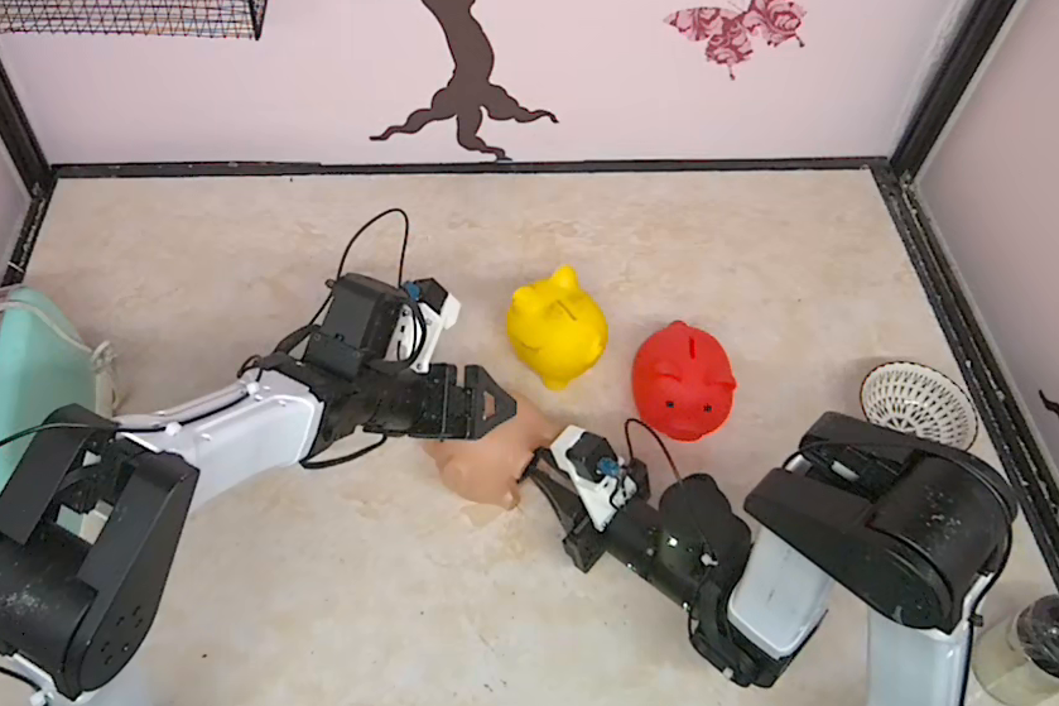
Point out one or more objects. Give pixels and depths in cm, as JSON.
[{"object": "pink piggy bank", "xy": [489, 466], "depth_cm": 86.3}, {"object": "white sink strainer", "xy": [920, 400], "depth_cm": 97.9}, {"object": "red piggy bank", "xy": [682, 380], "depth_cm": 91.7}, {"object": "clear jar black lid", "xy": [1055, 642], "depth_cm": 74.1}, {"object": "yellow piggy bank", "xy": [558, 330], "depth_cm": 97.6}]
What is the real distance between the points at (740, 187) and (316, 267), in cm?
57.3
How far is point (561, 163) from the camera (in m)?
1.272
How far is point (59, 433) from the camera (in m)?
0.508
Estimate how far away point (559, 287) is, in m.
0.985
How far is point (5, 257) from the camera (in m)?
1.201
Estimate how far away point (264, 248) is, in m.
1.148
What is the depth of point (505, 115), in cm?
122.8
